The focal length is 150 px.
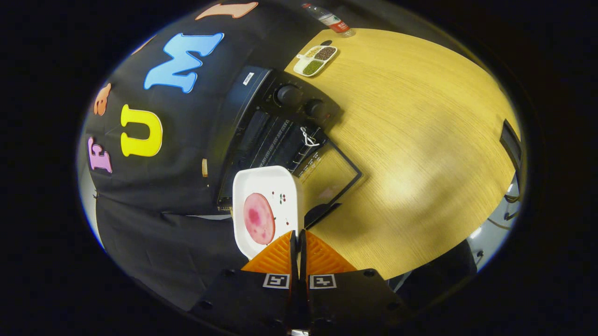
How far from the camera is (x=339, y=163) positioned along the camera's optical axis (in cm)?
26.6

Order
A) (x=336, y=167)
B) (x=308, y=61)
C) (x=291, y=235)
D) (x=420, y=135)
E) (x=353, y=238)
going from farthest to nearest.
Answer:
(x=308, y=61) > (x=336, y=167) > (x=353, y=238) > (x=420, y=135) > (x=291, y=235)

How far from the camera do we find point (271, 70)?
141 mm

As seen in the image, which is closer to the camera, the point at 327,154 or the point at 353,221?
the point at 353,221

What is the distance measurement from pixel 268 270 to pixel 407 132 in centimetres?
24.9

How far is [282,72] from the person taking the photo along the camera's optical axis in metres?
0.15

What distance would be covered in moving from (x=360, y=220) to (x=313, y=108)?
0.699ft

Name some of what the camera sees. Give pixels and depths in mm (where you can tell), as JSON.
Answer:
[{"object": "white divided dish", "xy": [315, 60], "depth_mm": 339}, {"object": "black toaster oven", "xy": [280, 121]}, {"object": "white square plate", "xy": [261, 179]}, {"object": "plastic bottle", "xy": [329, 20]}, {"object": "wooden table", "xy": [411, 139], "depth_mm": 174}]

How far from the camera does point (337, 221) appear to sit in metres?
0.24

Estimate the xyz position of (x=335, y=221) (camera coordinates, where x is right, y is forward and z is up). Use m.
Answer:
(0.056, 0.249, -0.104)

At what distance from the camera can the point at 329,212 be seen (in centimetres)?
26.3

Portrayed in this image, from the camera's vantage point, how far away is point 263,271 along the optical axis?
0.07m

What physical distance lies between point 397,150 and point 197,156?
2.544 feet

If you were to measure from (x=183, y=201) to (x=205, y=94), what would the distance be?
744mm

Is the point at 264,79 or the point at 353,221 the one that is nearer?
the point at 264,79

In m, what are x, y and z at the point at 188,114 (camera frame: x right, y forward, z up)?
(-0.482, 0.449, 0.270)

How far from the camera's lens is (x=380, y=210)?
194 millimetres

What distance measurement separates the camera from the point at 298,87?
181 mm
